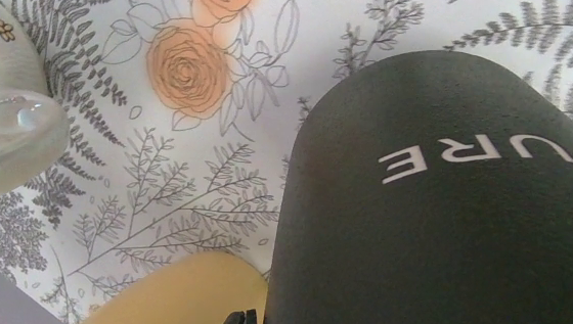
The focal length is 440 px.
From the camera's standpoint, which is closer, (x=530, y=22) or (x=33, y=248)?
(x=530, y=22)

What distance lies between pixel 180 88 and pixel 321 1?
7.1 centimetres

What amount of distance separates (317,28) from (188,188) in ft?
0.315

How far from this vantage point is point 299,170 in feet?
0.361

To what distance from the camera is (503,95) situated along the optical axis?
0.324 feet

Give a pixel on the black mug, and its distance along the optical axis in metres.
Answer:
(490, 270), 0.054 metres

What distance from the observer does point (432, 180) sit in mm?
70

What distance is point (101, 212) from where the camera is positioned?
235 millimetres

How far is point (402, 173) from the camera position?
0.244 ft

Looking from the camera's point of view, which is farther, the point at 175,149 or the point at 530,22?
the point at 175,149

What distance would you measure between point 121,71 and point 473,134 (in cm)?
16.6

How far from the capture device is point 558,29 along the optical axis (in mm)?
140

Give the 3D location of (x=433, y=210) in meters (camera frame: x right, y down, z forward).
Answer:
(0.021, 0.007, 0.065)

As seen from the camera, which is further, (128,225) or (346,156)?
(128,225)

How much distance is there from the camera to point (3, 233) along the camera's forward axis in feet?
0.892

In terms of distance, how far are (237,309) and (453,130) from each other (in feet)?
0.426

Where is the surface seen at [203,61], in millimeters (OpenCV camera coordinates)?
(-35, -42, 184)

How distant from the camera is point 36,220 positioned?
0.256 meters
